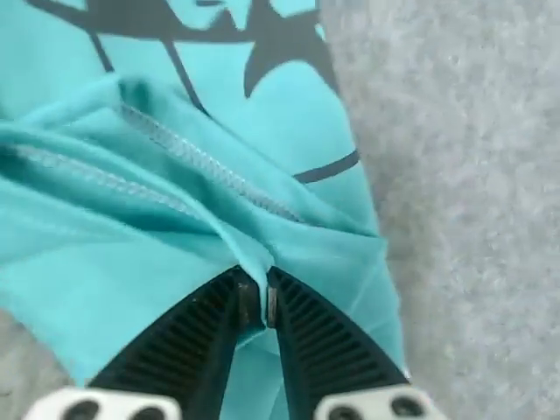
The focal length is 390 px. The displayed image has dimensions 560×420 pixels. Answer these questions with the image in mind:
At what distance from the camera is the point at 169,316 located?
0.098m

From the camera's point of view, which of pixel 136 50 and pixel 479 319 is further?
pixel 479 319

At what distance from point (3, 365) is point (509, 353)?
0.226 meters

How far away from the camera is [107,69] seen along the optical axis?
4.71 inches

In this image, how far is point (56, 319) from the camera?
12.5 cm

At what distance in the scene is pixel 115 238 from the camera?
0.413ft

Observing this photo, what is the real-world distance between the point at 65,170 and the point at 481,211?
17.1cm

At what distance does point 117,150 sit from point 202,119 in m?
0.028

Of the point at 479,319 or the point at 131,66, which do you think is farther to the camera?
the point at 479,319

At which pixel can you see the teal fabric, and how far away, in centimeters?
(175, 228), 13.2 centimeters

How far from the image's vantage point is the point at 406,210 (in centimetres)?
17.1

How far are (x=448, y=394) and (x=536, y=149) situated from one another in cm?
12.8

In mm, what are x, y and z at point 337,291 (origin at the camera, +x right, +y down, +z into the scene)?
(19, 32, 153)

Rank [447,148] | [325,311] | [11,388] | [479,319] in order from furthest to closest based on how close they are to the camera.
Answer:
[479,319], [447,148], [11,388], [325,311]

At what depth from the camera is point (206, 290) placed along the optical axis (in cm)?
11.1

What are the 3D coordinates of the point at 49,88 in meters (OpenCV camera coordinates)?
(-0.070, -0.036, 0.117)

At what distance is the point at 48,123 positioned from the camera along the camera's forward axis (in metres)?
0.116

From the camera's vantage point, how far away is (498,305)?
0.656ft
